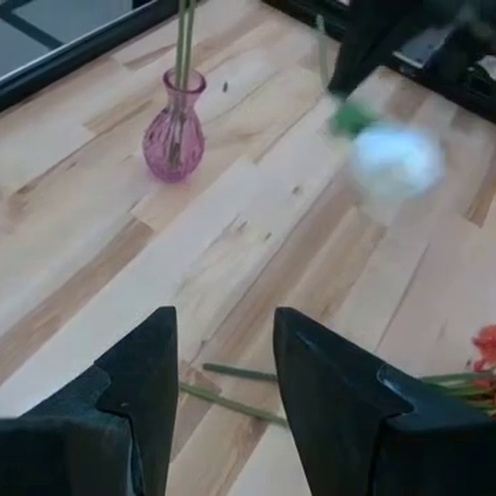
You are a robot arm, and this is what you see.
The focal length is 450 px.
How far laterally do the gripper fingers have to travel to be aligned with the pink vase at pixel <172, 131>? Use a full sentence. The side-to-side move that centers the gripper on the pink vase at pixel <172, 131> is 23 millimetres to the left.
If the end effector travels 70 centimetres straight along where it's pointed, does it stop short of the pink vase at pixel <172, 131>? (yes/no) no
